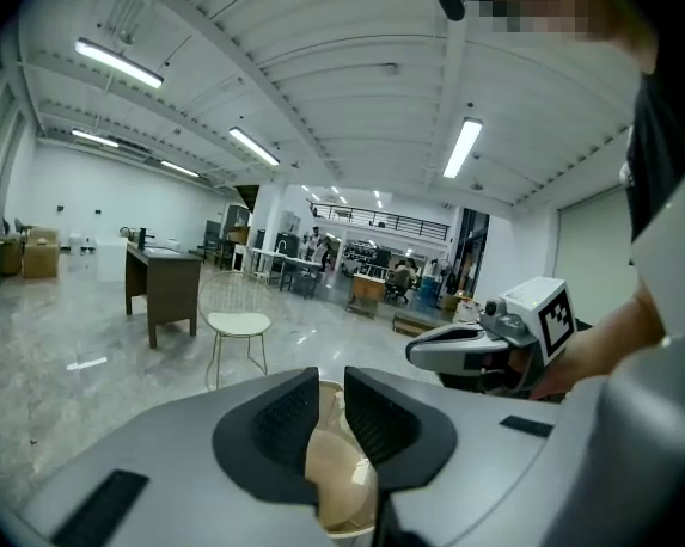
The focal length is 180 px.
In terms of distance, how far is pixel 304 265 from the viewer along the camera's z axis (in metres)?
3.931

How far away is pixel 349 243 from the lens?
5436 mm

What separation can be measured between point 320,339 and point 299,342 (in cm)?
30.9

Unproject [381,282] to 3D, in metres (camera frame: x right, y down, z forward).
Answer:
(0.767, 0.173, 3.473)

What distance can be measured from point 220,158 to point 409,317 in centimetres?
590.7

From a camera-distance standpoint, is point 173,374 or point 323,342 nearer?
point 173,374

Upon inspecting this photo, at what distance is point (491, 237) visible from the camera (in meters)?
3.850

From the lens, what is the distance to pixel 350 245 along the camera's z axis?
214.15 inches

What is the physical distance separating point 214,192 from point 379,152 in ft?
17.223

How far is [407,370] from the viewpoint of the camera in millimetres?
1863

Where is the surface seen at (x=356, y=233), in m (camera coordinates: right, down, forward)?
(0.436, -1.203, 5.351)

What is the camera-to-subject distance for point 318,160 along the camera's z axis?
10.207ft

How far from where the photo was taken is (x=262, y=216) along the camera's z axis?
483.3cm

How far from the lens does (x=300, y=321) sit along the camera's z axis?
2576 millimetres

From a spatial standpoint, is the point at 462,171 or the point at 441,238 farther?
the point at 441,238

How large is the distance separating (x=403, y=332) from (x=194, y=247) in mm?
6394

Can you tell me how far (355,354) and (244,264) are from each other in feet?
11.569

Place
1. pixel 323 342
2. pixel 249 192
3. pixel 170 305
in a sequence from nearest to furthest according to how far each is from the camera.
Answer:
pixel 170 305
pixel 323 342
pixel 249 192

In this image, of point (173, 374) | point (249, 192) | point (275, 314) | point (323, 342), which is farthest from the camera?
point (249, 192)

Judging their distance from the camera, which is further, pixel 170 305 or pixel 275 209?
pixel 275 209

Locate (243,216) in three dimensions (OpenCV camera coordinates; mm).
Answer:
(-3225, -1890, 5285)

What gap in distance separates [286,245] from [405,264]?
3096mm

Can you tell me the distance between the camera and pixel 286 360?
157.4cm
